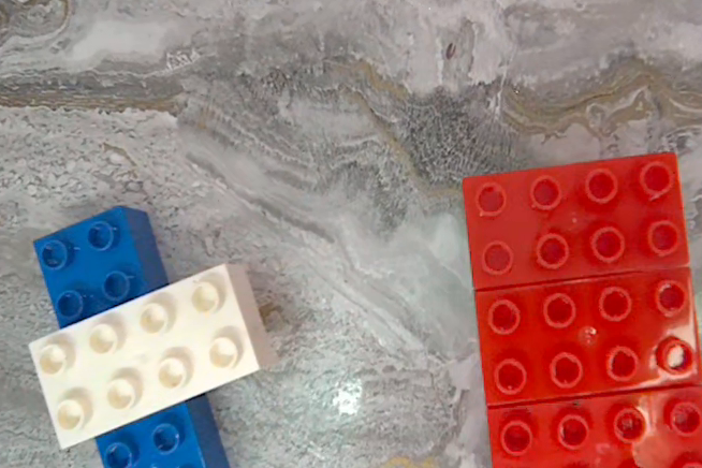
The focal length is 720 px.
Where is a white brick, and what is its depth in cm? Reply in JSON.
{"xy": [151, 353], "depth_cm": 21.4}
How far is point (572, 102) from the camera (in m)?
0.254
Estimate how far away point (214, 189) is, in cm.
25.6
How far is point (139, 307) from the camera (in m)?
0.215
